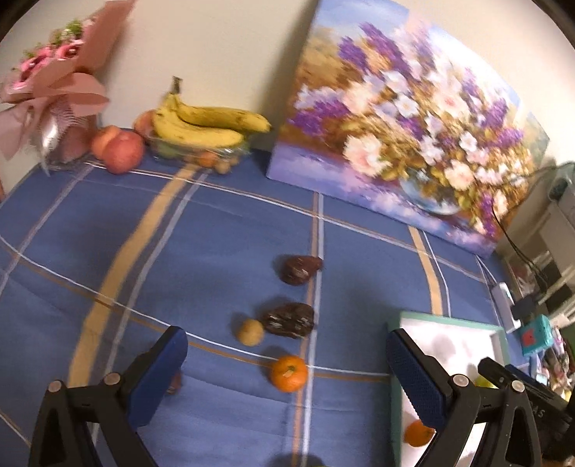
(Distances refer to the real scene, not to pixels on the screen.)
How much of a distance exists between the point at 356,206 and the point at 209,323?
1.075ft

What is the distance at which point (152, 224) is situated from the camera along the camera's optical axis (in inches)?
11.08

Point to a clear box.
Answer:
(171, 149)

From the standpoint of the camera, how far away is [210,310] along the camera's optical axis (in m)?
0.230

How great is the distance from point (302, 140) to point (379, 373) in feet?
1.176

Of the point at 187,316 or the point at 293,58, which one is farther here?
the point at 293,58

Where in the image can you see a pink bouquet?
(52, 90)

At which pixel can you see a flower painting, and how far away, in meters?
(408,147), 0.363 meters

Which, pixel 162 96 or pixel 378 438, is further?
pixel 162 96

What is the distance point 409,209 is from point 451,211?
10.7cm

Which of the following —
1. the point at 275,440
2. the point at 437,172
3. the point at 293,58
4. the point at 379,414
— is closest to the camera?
the point at 275,440

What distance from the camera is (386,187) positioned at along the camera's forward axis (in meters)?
0.408

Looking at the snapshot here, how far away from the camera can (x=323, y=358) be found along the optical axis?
0.226m

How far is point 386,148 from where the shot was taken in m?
0.369

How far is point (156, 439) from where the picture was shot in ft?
0.410

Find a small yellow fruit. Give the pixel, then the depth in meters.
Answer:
(251, 331), 0.208 meters

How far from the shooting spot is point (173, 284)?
0.236 m

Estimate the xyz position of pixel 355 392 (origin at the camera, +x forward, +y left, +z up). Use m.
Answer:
(0.205, -0.075, -0.168)

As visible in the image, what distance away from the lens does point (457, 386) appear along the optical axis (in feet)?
0.176

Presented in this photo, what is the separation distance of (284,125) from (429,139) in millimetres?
257

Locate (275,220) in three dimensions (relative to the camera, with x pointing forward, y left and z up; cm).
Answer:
(34.3, 1.8, 1.9)
